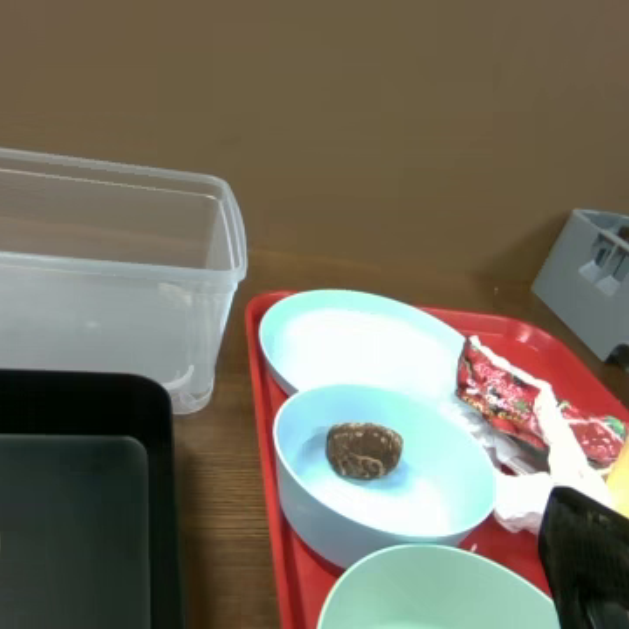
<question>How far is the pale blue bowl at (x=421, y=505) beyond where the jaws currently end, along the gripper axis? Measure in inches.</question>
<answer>About 6.9 in</answer>
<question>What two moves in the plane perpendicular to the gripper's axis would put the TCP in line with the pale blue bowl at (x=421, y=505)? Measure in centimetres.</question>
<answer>8.8 cm to the right and 16.9 cm down</answer>
